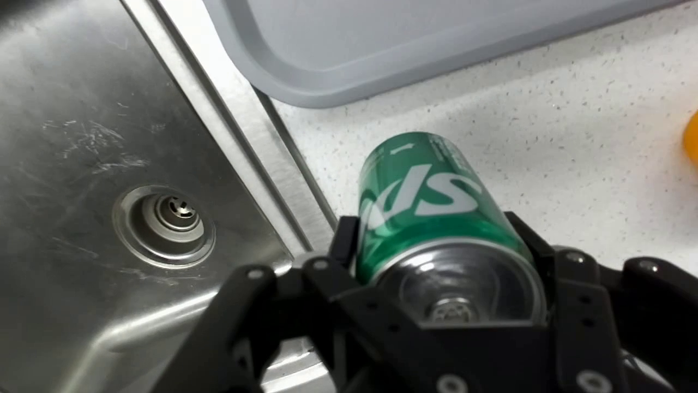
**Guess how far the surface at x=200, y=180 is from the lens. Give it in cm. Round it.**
45

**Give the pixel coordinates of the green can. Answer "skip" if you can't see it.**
x=428, y=207

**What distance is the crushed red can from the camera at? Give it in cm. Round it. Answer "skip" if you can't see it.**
skip

